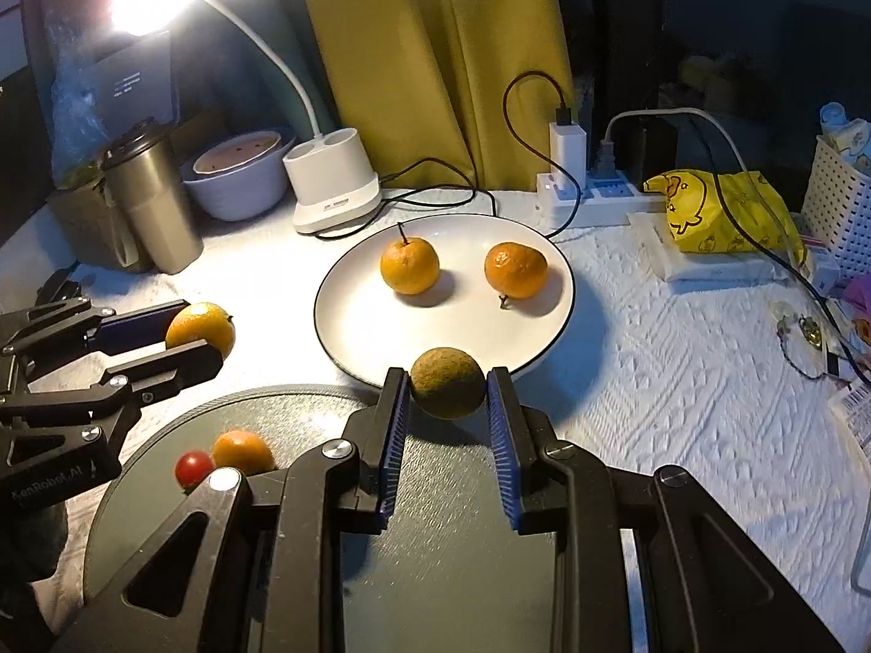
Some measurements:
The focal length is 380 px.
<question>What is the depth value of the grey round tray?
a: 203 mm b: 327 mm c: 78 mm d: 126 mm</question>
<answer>d: 126 mm</answer>
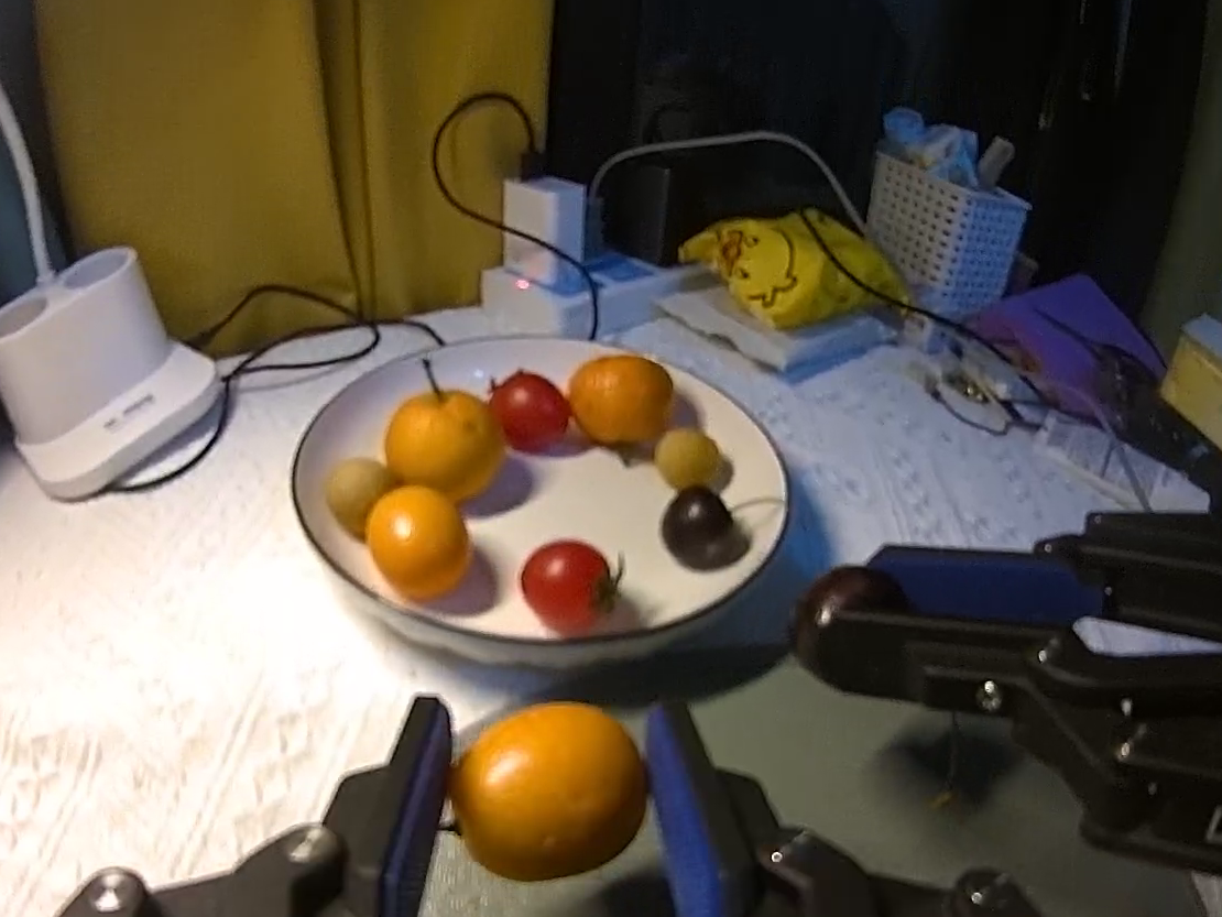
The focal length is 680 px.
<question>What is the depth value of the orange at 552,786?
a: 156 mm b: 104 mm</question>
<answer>b: 104 mm</answer>
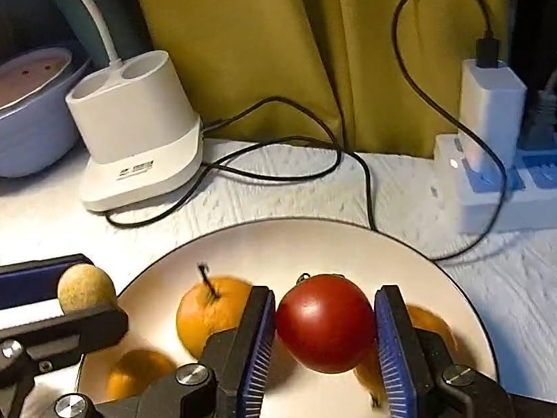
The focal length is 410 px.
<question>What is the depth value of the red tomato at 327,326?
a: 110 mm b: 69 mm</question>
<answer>a: 110 mm</answer>
